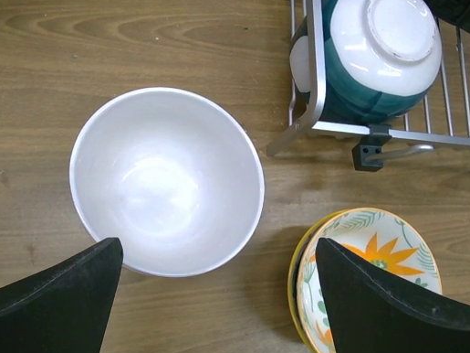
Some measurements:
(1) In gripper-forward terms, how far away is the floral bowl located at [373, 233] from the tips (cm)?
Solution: 8.2 cm.
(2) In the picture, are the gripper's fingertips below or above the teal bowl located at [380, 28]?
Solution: Below.
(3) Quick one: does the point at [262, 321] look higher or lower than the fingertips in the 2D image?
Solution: Lower.
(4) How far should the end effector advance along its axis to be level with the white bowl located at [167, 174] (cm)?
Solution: 10.5 cm.
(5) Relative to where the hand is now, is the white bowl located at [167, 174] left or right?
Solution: Left.
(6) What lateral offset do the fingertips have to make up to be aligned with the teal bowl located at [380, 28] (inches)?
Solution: Right 4.2 in.
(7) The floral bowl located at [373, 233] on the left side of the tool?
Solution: No.
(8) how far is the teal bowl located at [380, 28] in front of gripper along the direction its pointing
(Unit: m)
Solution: 0.161 m.
